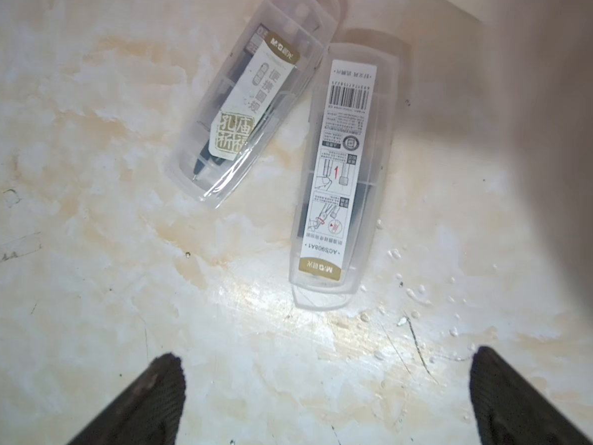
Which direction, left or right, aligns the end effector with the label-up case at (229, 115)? Left
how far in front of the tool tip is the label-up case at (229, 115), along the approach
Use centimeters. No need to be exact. 12 centimeters
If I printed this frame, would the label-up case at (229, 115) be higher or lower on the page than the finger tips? Higher
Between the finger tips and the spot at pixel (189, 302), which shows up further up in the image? The spot at pixel (189, 302)
